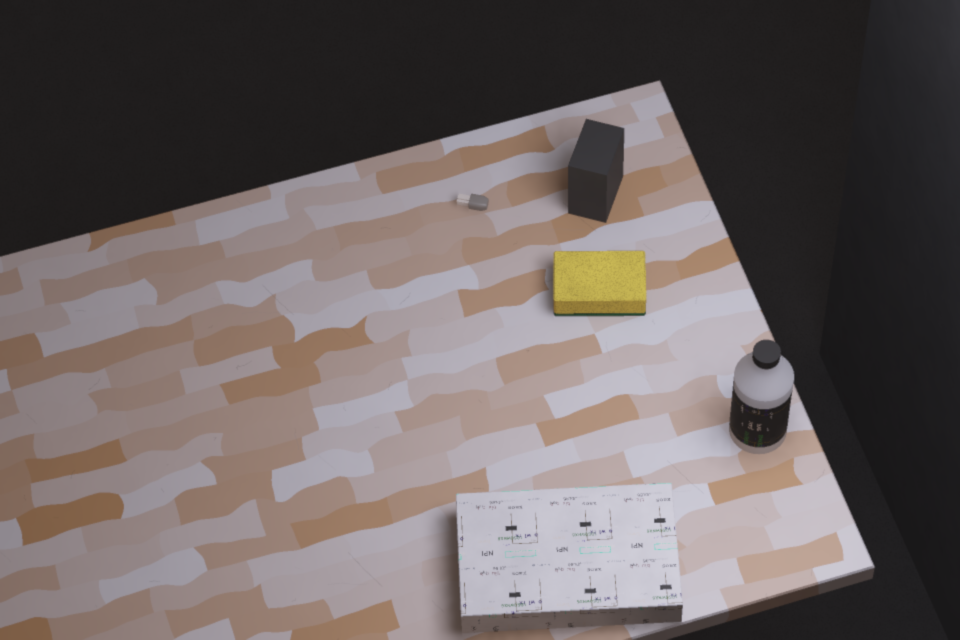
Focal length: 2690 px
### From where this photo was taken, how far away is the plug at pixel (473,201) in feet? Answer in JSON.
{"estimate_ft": 10.5}

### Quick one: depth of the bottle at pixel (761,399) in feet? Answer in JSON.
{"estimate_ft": 9.6}

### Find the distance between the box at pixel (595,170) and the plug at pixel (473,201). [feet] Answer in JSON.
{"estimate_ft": 0.6}

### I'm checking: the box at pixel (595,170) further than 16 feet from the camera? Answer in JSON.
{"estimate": false}

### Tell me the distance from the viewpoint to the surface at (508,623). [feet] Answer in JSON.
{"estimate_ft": 9.5}

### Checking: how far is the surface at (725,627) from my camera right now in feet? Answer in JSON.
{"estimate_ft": 12.4}

